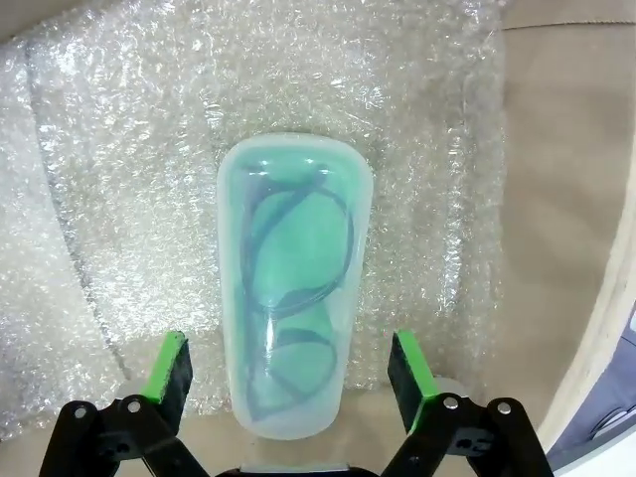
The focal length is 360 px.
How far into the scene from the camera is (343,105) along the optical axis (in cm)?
14.3

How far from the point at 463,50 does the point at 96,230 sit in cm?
18.6

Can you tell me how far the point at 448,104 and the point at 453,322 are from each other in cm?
10.8

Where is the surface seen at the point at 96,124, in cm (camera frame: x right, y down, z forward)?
(-10.0, -5.4, 13.5)

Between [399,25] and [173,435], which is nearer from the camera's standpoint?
[173,435]

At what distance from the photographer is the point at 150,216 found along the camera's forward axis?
6.12 inches

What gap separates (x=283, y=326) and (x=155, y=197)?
8.2 centimetres

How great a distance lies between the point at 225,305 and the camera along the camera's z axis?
0.15 m

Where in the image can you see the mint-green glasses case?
(293, 288)

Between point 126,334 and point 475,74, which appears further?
point 126,334

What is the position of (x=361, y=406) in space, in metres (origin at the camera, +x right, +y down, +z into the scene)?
(0.025, 0.095, 0.197)

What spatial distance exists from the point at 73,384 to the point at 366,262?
209 mm

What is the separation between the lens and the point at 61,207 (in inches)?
5.86

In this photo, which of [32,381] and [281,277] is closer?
[281,277]

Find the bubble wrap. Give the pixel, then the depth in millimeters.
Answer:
[120, 149], 141 millimeters

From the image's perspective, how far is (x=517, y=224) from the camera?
0.417 ft

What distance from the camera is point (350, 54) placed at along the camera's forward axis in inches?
5.26

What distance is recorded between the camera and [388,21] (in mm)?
126

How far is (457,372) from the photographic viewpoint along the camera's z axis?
18.1cm
